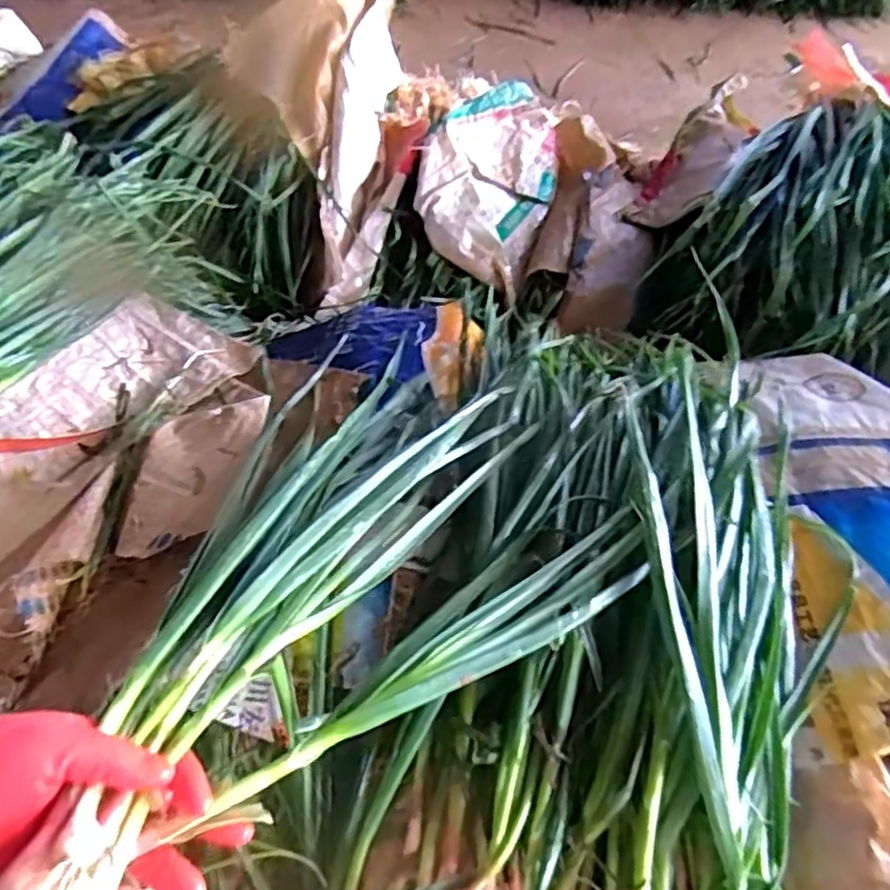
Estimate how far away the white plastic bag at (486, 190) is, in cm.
110.8
